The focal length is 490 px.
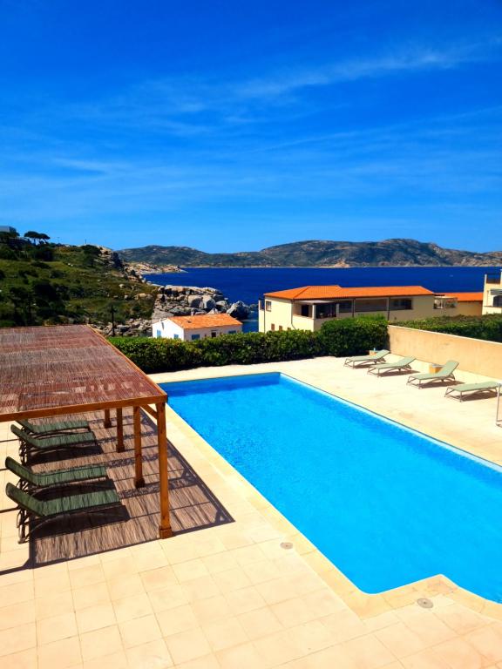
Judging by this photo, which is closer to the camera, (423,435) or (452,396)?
(423,435)

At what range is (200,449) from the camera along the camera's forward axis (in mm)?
13109

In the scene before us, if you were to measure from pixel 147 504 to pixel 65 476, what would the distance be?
1.70 m

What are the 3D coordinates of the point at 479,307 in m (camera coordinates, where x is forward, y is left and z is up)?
(38.56, -17.99, 2.16)

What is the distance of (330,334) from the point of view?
26.0 metres

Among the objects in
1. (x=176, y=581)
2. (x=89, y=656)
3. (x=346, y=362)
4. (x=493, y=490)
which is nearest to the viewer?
(x=89, y=656)

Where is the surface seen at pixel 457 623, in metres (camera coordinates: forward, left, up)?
(6.70, -2.81, -3.94)

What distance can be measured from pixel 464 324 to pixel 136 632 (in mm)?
24080

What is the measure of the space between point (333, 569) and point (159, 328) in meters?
26.4

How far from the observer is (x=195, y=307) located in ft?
229

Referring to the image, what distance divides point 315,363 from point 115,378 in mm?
16761

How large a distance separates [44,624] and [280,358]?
19371mm

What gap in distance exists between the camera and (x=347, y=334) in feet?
84.8

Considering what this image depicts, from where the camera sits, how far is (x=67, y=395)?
26.2 ft

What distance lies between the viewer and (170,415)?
16.0 meters

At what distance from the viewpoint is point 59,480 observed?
9.47 m

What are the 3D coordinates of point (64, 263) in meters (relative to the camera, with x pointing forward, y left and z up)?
(79.00, 29.98, 11.44)

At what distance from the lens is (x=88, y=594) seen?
708cm

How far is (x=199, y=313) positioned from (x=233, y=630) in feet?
201

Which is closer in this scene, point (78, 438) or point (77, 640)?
point (77, 640)

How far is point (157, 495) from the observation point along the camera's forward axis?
10109 millimetres

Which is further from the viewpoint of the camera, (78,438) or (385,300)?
(385,300)

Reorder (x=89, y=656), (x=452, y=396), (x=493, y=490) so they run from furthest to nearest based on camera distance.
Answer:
1. (x=452, y=396)
2. (x=493, y=490)
3. (x=89, y=656)
